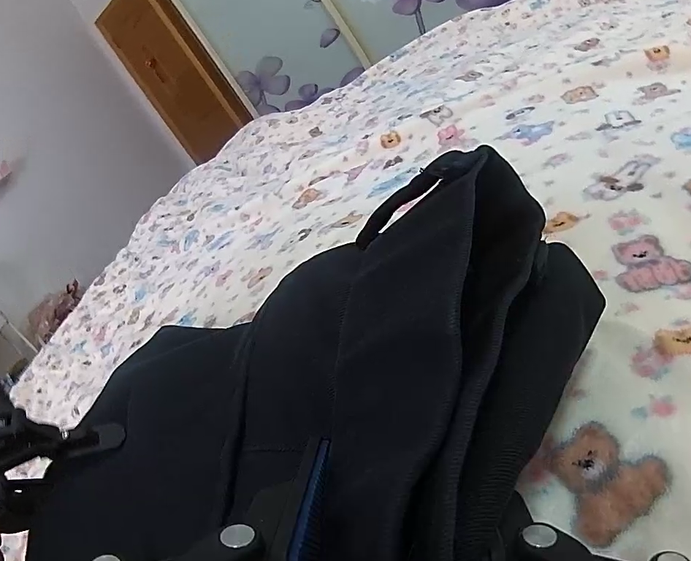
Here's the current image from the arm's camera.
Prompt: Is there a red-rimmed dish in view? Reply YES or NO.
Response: NO

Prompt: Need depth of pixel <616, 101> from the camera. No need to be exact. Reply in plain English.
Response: In camera coordinates, pixel <616, 101> has a depth of 0.28 m.

